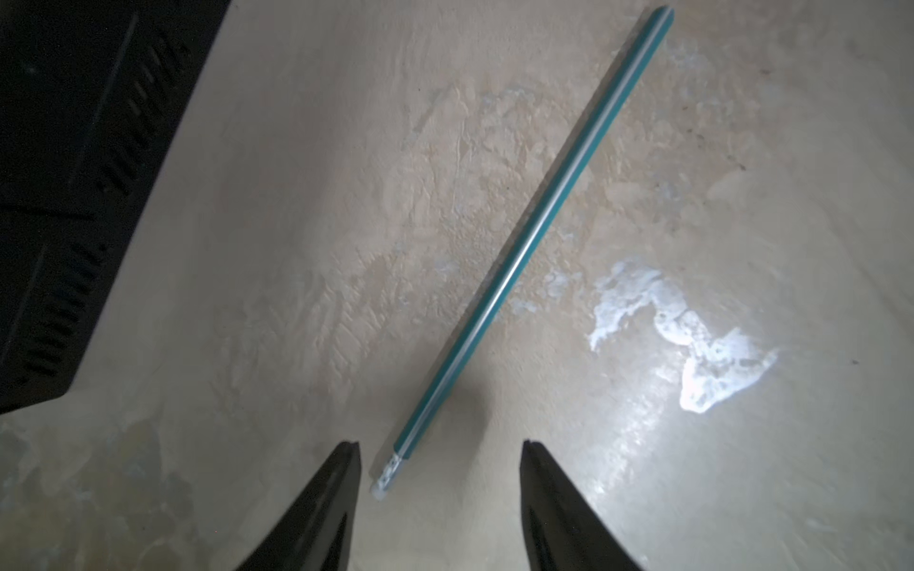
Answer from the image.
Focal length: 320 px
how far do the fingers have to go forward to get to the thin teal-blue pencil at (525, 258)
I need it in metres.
About 0.037 m.
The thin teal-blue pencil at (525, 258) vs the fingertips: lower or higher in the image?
Higher.
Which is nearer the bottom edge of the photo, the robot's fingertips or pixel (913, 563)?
Pixel (913, 563).
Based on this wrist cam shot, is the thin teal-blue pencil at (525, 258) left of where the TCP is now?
No.
